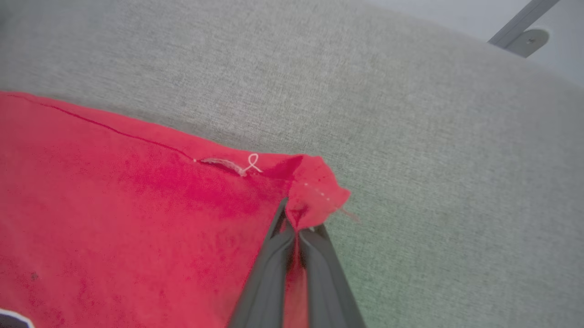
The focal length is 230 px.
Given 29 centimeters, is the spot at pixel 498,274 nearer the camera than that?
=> Yes
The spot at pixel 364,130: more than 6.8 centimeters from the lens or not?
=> Yes
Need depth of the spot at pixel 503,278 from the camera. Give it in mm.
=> About 144 millimeters
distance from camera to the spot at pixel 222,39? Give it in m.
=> About 0.169 meters
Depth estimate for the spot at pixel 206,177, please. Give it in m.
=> About 0.134 meters
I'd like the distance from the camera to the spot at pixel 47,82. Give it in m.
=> About 0.151 meters
